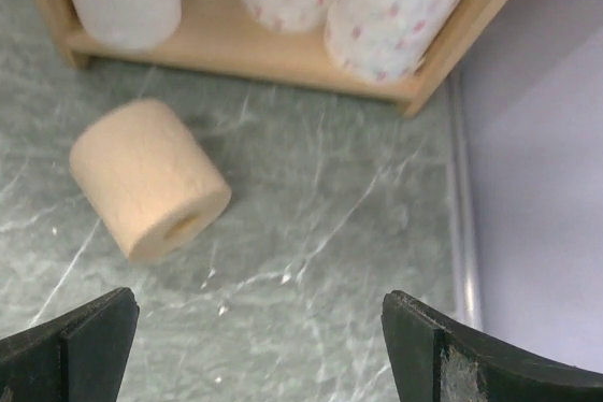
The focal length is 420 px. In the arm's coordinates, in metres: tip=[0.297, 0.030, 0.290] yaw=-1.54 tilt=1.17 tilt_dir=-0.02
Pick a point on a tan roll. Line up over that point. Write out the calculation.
Tan roll: at (148, 181)
Spot straight below the gripper: (234, 344)
Error right in the image ~ -0.080 m
Error up in the image ~ 0.128 m
Image right, in the arm's axes = (cos(yaw), sin(yaw)) = (cos(-1.54), sin(-1.54)) = (0.031, -1.000)
Image up, in the arm's axes = (-sin(yaw), cos(yaw)) = (1.000, 0.031)
Move = error right * image right + error up * image up = -0.080 * (0.031, -1.000) + 0.128 * (1.000, 0.031) = (0.126, 0.084) m
New position = tip + move = (0.297, 0.030) + (0.126, 0.084) = (0.423, 0.114) m
Distance to move = sqrt(0.126**2 + 0.084**2) = 0.151 m
Lined up before the move (within 0.02 m)? 0.151 >= 0.02, so no
